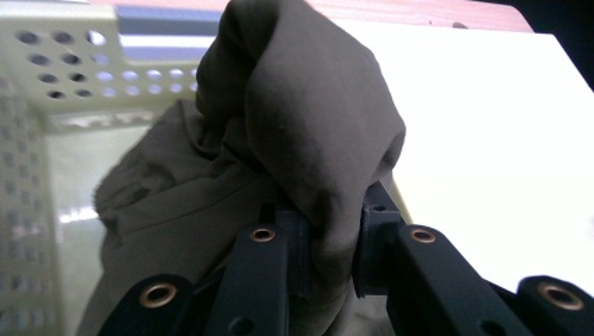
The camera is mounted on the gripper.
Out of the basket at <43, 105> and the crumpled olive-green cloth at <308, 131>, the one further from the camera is the basket.
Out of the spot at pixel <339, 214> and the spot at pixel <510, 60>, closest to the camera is the spot at pixel <339, 214>.
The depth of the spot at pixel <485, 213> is 35.7 cm.
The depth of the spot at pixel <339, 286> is 8.7 cm.
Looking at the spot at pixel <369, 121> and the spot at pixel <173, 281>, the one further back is the spot at pixel <369, 121>.
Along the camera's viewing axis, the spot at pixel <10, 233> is 14.1 cm out.
